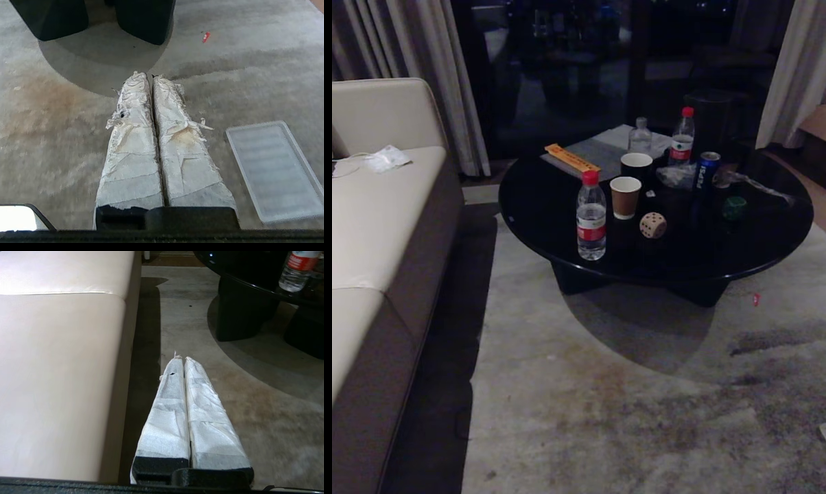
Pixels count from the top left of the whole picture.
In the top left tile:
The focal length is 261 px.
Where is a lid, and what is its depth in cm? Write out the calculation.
Location: (276, 170)
Edge pixels: (260, 123), (299, 219)
Span in the image = sqrt((299 - 260)^2 + (219 - 123)^2) = 104 px
Physical span ≈ 27.4 cm
Depth = focal length * physical span / span in the image = 261 * 27.4 / 104 = 68.8 cm
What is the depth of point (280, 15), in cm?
110.9
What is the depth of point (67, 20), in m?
1.085
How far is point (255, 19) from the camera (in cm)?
110.5
